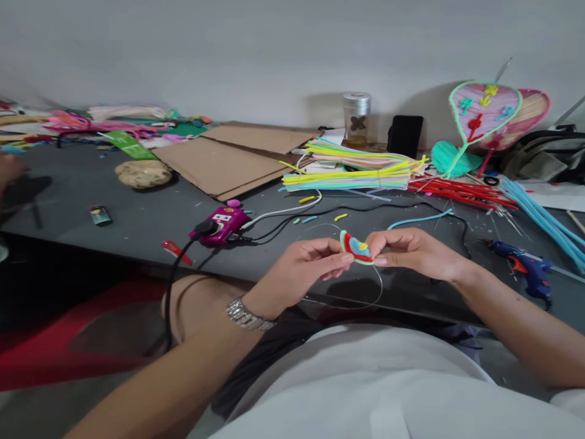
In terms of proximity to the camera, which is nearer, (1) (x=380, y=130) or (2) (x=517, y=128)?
(2) (x=517, y=128)

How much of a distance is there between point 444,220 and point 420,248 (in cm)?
24.1

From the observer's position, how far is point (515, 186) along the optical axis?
0.34 m

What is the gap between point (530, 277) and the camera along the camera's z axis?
8.85 inches

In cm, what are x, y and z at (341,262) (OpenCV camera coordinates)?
(5.6, 6.7, 22.7)

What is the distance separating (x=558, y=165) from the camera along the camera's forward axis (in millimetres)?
278

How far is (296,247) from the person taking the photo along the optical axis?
0.828 ft

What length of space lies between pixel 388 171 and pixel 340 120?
0.33 meters

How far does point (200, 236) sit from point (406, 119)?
58.2cm

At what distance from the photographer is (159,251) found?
0.48 metres

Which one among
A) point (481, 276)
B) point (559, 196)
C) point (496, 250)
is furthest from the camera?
point (559, 196)

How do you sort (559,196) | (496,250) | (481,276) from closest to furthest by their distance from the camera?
(481,276) < (496,250) < (559,196)

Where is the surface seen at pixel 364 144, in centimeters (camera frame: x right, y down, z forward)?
(20.8, -29.7, 55.4)

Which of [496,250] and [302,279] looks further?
[496,250]

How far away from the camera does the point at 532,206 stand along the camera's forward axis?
30.7cm

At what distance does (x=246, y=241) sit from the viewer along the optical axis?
1.418 ft

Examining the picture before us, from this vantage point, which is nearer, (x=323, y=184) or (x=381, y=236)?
(x=381, y=236)

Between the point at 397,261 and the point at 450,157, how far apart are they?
0.47 metres

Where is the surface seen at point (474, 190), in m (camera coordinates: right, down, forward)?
(0.435, -0.096, 0.377)

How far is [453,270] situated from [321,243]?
162mm

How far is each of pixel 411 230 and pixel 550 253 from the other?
354 millimetres

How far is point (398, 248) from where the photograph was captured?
0.798 ft

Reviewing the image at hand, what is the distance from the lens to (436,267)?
18.6 centimetres
